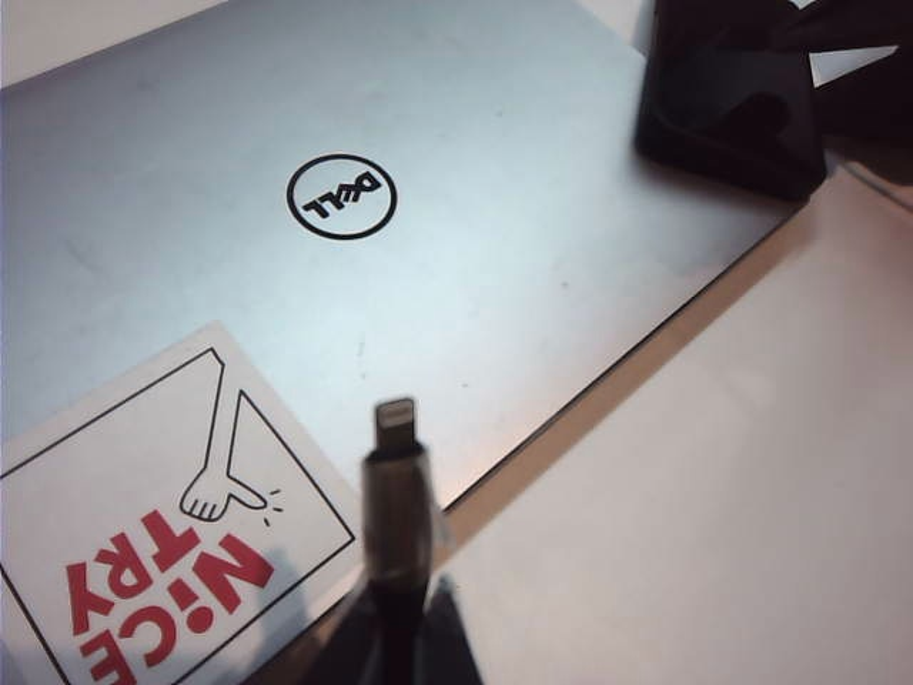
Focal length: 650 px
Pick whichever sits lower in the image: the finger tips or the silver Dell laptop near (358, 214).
In the image, the finger tips appear lower than the silver Dell laptop near (358, 214).

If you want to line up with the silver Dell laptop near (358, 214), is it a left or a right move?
Left, as far as I can tell.

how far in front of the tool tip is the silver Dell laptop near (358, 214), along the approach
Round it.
17 centimeters forward.

